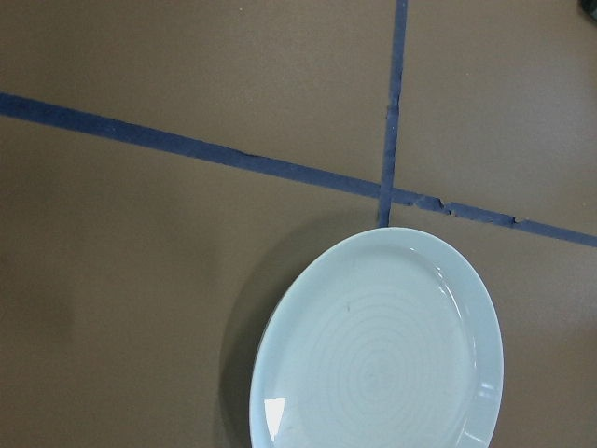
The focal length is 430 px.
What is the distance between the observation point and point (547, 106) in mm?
362

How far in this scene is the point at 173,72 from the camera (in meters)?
0.222

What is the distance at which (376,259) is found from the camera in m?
0.266

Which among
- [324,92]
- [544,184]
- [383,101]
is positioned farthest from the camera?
[544,184]

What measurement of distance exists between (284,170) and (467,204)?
0.489ft

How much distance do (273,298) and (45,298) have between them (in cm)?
11.2

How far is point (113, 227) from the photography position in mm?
207

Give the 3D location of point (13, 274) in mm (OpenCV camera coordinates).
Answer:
(-125, 21, 189)

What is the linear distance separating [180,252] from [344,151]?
117 mm

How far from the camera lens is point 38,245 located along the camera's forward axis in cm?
19.3

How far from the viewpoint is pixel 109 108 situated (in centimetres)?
20.8

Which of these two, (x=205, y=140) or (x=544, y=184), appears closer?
(x=205, y=140)

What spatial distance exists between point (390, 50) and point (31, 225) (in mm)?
234

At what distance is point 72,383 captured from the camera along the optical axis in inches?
7.80

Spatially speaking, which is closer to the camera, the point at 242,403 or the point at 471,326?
the point at 242,403

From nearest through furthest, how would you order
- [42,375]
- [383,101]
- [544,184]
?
1. [42,375]
2. [383,101]
3. [544,184]

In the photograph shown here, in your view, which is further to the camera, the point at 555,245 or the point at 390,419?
the point at 555,245

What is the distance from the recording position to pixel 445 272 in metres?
0.292

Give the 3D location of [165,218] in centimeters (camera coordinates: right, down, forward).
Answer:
(-6.7, -0.4, 21.9)

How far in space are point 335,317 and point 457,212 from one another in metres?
0.126

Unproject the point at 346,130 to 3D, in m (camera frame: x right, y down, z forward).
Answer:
(0.030, -0.060, 0.270)

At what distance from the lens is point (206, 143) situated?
229 mm

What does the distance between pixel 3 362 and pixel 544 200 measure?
0.382 metres
